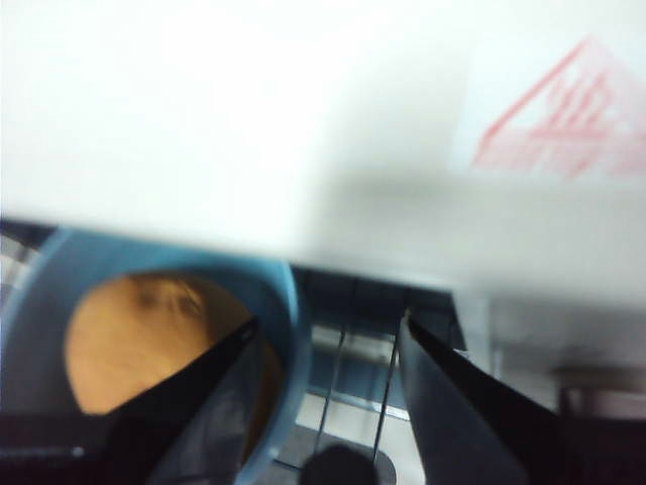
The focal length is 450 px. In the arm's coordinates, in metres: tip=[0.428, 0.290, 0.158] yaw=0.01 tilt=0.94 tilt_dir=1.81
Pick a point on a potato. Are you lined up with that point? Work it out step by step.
Potato: at (136, 338)
Going straight down, the gripper lands at: (330, 328)
Error right in the picture ≈ -0.064 m
Error up in the picture ≈ 0.002 m
Picture right, in the arm's axes = (cos(yaw), sin(yaw)) = (cos(0.01), sin(0.01)) = (1.000, 0.010)
Picture up, in the arm's axes = (-sin(yaw), cos(yaw)) = (-0.010, 1.000)
Move = error right · picture right + error up · picture up = -0.064 · (1.000, 0.010) + 0.002 · (-0.010, 1.000) = (-0.064, 0.001) m
Goal = tip + move = (0.428, 0.290) + (-0.064, 0.001) = (0.364, 0.291) m
Distance to move = √((-0.064)² + 0.001²) = 0.064 m
Lined up (within 0.02 m)? 0.064 ≥ 0.02, so no
